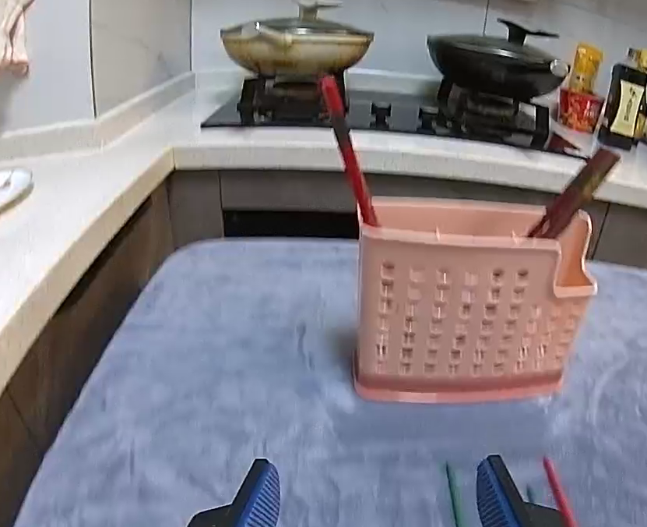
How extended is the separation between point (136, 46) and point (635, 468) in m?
1.045

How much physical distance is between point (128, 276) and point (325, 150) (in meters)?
0.358

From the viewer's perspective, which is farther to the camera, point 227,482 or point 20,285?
point 20,285

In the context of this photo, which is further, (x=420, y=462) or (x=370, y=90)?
(x=370, y=90)

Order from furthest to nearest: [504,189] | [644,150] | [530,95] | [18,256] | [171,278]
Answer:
[644,150] > [530,95] > [504,189] > [171,278] > [18,256]

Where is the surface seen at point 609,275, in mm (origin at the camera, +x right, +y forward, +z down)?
(374, 552, 5)

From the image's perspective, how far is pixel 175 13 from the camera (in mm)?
1048

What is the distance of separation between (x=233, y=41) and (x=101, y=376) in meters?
0.715

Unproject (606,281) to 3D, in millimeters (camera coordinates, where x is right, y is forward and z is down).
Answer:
(361, 539, 12)

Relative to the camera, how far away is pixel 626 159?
3.075 feet

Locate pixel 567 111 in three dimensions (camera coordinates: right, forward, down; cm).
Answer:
(62.5, 110.9, -42.7)

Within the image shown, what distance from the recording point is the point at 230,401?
1.201 ft

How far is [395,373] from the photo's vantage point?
0.359 meters

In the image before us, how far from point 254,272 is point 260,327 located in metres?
0.104

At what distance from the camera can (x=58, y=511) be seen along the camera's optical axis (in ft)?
0.872

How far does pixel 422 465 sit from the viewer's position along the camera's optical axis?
31.1cm

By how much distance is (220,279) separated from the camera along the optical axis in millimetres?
528

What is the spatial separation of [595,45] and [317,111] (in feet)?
2.899

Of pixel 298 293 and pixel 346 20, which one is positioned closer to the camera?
pixel 298 293

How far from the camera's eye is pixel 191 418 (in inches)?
13.79

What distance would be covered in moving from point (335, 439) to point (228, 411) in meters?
0.088

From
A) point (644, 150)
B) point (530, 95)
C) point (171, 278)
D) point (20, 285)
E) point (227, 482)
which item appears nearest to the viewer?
point (227, 482)

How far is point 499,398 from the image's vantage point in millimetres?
363
